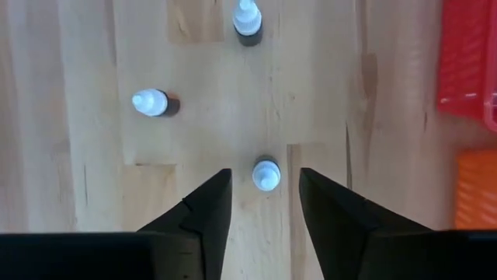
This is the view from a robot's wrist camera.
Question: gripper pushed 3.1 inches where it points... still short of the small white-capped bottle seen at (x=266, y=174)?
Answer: no

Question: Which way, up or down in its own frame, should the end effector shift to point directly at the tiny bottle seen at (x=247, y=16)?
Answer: up

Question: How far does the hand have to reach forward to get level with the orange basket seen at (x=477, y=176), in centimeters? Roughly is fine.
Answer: approx. 4 centimeters

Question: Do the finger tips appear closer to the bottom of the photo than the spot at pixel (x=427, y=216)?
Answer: no

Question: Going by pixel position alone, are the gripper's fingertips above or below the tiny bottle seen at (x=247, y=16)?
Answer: below

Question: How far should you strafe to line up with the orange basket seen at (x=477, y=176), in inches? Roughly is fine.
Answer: right: 5 inches

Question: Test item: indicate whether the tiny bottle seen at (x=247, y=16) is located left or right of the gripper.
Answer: left

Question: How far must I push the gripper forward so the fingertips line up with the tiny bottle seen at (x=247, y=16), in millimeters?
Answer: approx. 69 millimeters

